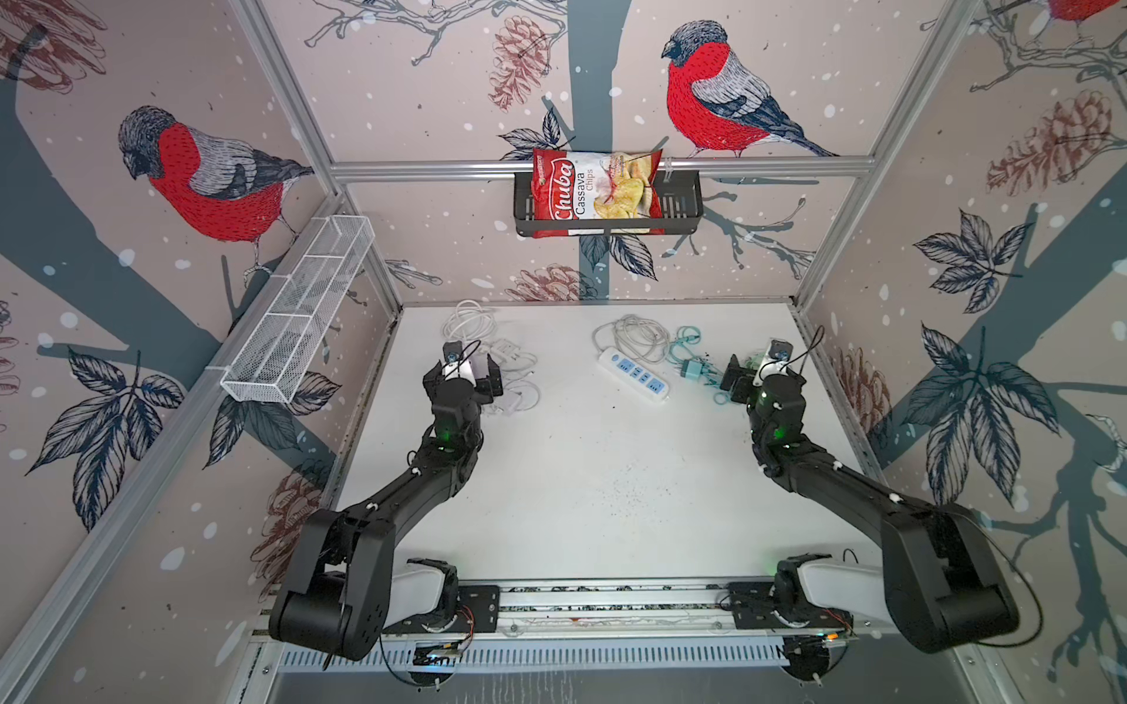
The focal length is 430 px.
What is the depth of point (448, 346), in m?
0.74
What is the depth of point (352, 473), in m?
0.92
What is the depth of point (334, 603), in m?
0.41
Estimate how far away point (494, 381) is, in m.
0.81
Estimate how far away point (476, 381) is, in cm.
77.6
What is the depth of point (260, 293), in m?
0.76
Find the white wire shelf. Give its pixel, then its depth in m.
(274, 356), 0.723 m
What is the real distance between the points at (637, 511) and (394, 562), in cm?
52.2
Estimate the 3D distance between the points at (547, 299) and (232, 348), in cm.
77.6
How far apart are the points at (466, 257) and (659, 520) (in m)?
0.82
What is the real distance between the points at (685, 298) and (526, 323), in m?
0.48
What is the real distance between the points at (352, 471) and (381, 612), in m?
0.55
